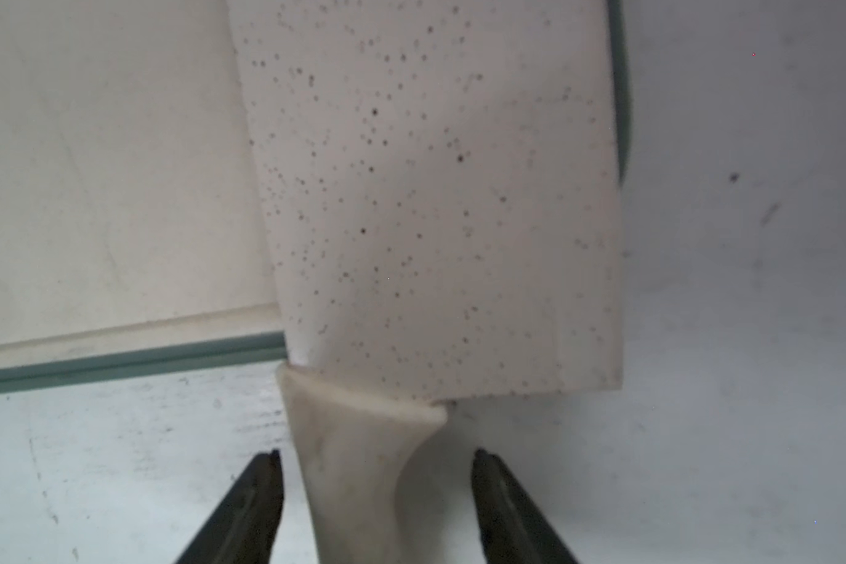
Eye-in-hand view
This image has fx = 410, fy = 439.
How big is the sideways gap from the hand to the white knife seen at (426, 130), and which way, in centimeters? 1.1 right
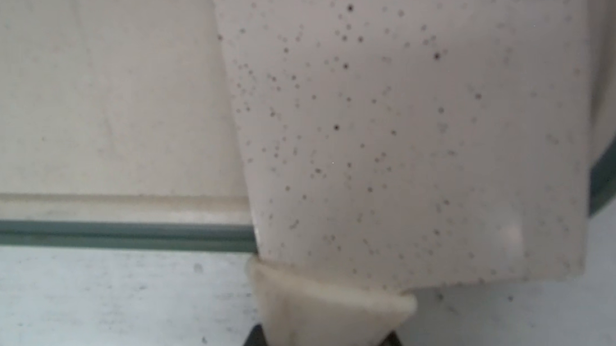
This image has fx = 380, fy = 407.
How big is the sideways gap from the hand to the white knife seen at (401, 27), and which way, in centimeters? 1.7 right
